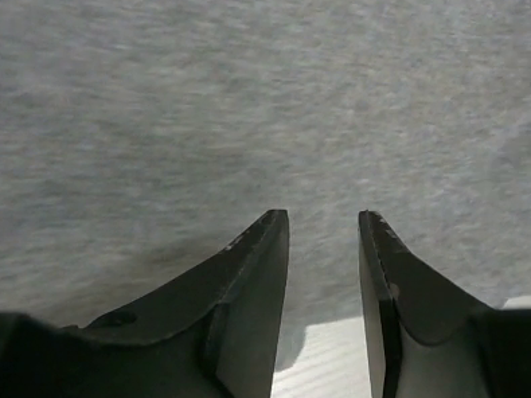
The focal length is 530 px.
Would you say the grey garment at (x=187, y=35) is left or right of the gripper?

left

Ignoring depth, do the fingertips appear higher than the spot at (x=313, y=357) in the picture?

yes

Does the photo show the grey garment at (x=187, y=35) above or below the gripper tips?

above

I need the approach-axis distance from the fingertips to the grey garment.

2.2 in

